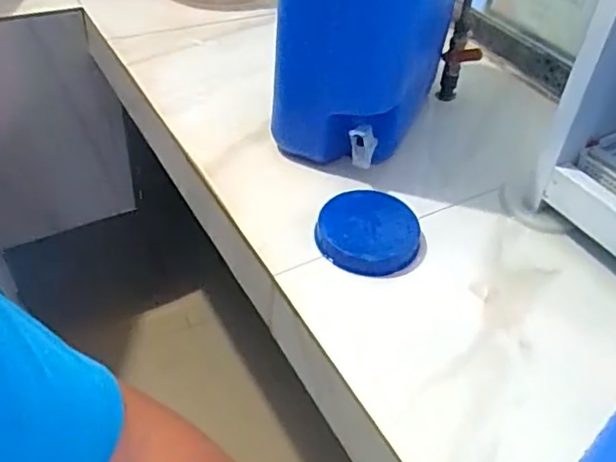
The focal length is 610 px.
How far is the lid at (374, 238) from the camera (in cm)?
71.2
